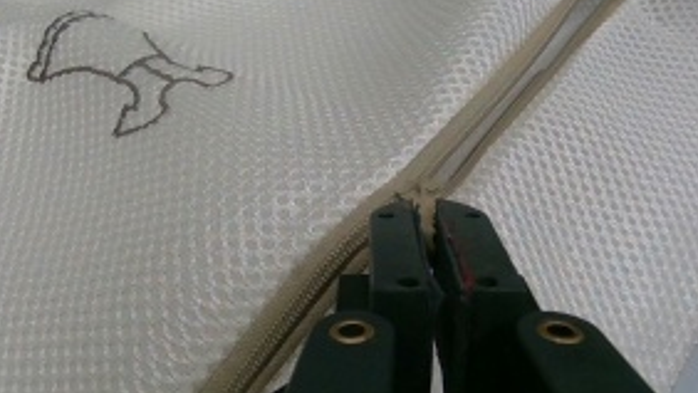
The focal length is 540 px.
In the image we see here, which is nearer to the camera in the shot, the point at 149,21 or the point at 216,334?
the point at 216,334

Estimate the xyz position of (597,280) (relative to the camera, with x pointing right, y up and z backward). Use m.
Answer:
(0.078, -0.027, -0.165)

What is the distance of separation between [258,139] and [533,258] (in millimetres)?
103

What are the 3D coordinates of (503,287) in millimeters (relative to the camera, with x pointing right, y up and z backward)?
(23, -14, -78)

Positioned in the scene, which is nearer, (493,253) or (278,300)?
(493,253)

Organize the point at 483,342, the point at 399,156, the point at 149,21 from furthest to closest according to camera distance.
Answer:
the point at 149,21 → the point at 399,156 → the point at 483,342

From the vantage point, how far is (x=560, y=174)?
0.174m

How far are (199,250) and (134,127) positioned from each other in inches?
2.89

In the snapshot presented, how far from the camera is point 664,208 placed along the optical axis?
17.3 centimetres

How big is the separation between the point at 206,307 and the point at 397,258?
3.05 inches

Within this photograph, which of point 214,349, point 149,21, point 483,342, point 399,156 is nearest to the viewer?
point 483,342

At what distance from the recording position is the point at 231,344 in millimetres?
134

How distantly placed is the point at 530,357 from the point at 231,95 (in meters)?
0.180

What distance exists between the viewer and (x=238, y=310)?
142mm

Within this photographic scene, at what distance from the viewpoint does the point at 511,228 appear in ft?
0.541

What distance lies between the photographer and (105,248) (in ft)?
0.589

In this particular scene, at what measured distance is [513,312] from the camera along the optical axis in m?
0.077

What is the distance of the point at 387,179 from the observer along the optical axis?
0.166 m

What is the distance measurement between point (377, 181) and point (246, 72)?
0.313 feet

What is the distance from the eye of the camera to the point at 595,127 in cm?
18.3

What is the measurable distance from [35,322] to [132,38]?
12.6 cm

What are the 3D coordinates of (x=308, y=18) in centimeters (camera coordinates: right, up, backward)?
(-1.8, 8.0, -24.6)

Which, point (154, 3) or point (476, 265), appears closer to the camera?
point (476, 265)
